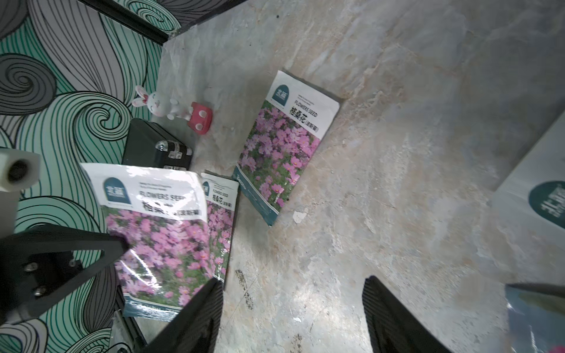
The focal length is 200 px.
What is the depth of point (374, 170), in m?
0.198
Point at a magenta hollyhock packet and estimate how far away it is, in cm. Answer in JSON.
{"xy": [297, 113], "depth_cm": 25.9}
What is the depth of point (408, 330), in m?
0.063
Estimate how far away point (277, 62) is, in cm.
29.0
